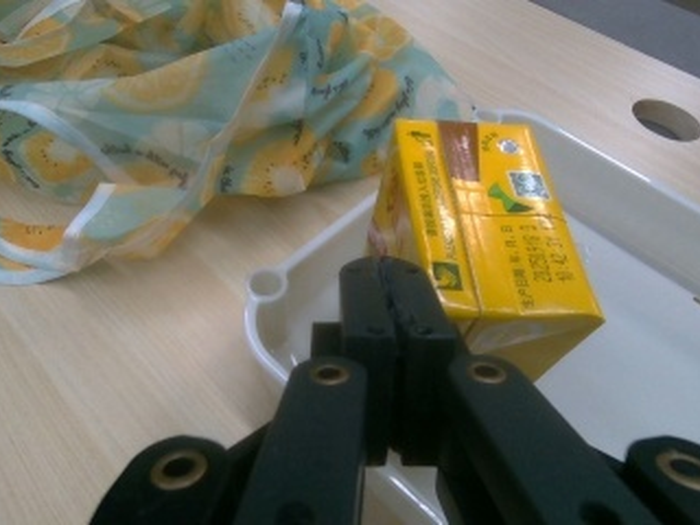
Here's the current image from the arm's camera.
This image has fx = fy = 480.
distance camera to the yellow carton located at <491, 235>: 5.6 inches.
farther of pixel <337, 191> and pixel <77, 372>: Pixel <337, 191>.
farther target (pixel <416, 307>, pixel <57, 248>): Pixel <57, 248>.
distance from camera to pixel <541, 213>: 5.8 inches.
depth at pixel <86, 285>: 8.7 inches.
d(the yellow carton located at <491, 235>, pixel <541, 213>): 0.8 inches.
